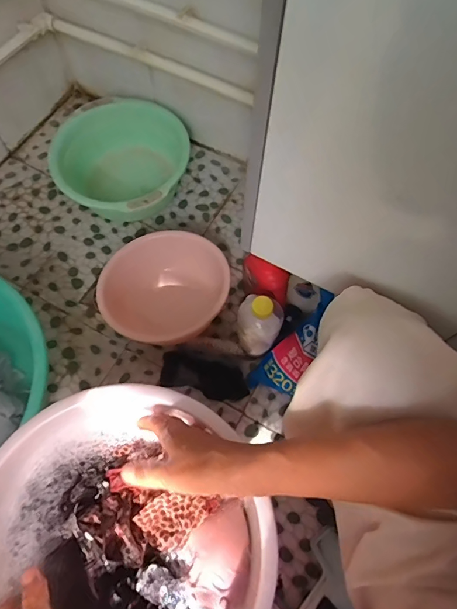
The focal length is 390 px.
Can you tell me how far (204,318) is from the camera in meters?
0.805

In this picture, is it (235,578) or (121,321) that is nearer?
(235,578)

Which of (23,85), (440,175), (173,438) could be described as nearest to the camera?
(440,175)

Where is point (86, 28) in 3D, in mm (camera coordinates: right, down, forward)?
(-315, -612, 863)

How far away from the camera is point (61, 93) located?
1.065 meters

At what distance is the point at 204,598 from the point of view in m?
0.399

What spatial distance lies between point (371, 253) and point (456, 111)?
0.653ft

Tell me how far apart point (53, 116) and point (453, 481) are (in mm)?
1202

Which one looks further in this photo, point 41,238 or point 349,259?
point 41,238

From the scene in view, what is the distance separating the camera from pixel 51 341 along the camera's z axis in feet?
2.828

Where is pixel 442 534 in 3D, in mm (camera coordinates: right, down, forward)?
(213, 228, 387)

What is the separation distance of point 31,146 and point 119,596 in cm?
103.6

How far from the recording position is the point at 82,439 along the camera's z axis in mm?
494

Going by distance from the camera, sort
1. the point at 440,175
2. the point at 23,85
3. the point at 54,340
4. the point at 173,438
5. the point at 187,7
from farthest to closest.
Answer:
1. the point at 23,85
2. the point at 54,340
3. the point at 187,7
4. the point at 173,438
5. the point at 440,175

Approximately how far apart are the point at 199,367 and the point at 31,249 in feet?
1.642

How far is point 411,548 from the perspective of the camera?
0.404m

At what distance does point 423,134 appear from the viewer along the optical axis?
0.258 m

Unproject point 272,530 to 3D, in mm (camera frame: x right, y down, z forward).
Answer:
(47, 241, 415)

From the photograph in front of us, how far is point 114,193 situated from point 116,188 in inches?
0.58

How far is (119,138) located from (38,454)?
771mm

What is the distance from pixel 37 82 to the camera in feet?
3.266

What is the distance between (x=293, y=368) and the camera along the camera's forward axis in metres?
0.737

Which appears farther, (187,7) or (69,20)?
(69,20)
